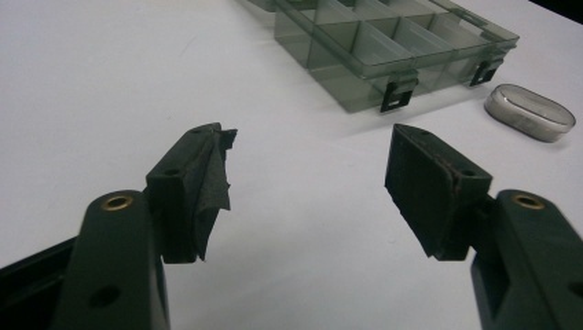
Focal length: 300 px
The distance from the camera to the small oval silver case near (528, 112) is 23.8 centimeters.
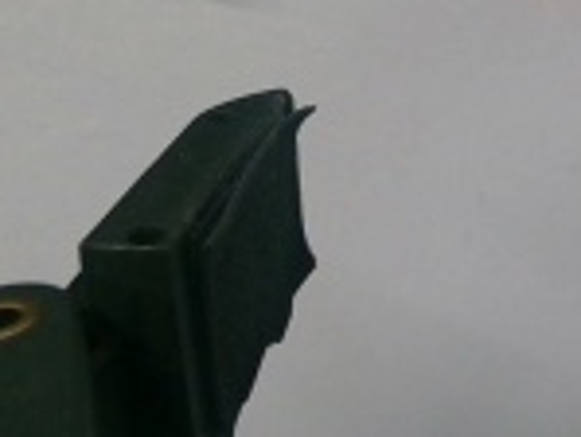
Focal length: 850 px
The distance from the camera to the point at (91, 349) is 7.7 centimeters.
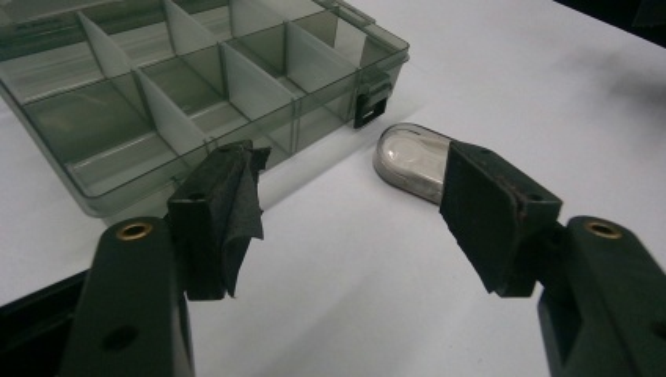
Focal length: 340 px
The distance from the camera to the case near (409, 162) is 18.8 centimeters.
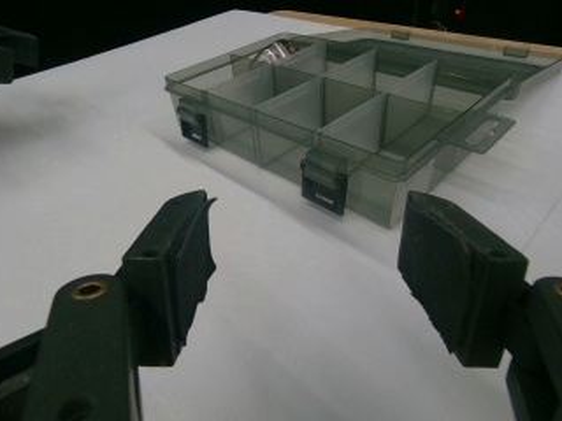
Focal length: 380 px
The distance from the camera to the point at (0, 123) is 33.6 centimeters.
